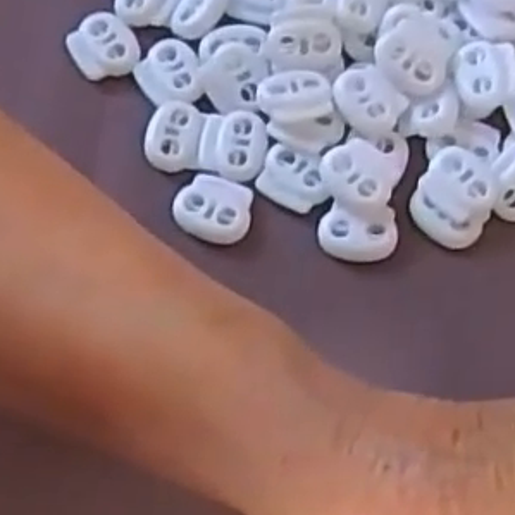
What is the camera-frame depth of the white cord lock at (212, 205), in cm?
29.7
